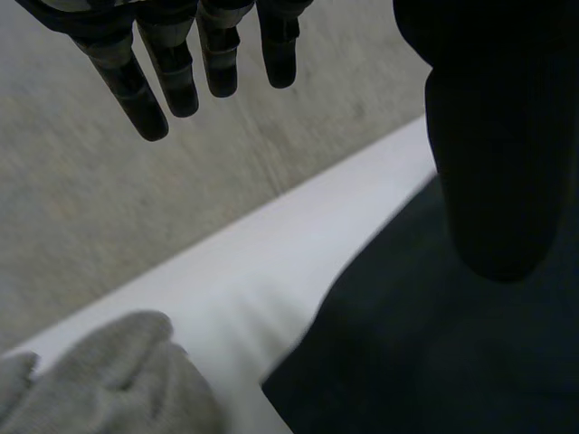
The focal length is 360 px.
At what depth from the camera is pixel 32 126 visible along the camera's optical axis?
46.3 cm

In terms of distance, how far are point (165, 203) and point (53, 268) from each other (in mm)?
178

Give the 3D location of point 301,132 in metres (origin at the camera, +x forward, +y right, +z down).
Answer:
(0.630, 0.020, -0.155)

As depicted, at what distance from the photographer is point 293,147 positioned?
0.629m

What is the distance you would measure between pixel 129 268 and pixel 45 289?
0.114 metres

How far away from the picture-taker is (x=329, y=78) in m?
0.634

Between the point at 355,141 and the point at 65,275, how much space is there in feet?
1.756

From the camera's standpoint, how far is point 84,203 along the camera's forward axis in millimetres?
505

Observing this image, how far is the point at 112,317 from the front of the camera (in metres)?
0.464

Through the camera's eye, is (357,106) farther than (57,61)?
Yes

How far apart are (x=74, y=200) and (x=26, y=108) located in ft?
0.428

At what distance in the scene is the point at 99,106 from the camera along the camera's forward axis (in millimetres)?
492

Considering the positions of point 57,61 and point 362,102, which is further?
point 362,102

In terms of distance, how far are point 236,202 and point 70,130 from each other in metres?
0.260

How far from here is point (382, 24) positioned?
0.660m

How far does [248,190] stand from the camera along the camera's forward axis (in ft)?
1.989

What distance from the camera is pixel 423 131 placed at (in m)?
0.632

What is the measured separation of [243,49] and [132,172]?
25.9 cm

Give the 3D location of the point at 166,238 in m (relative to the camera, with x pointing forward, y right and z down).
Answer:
(0.562, -0.197, 0.029)

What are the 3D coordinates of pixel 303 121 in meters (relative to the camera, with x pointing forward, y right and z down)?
(0.627, 0.023, -0.174)
